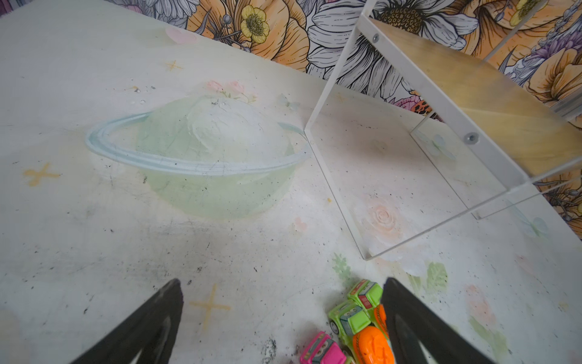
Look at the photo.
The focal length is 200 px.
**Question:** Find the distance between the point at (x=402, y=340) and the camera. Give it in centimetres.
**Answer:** Roughly 8.1cm.

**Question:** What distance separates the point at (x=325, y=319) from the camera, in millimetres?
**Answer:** 194mm, roughly.

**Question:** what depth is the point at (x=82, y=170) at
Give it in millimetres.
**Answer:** About 193mm from the camera.

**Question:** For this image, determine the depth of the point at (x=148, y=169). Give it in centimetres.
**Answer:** 21.6cm from the camera.

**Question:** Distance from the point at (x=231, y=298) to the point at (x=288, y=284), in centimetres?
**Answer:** Estimated: 5.5cm.

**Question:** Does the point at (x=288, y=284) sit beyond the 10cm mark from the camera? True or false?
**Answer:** true

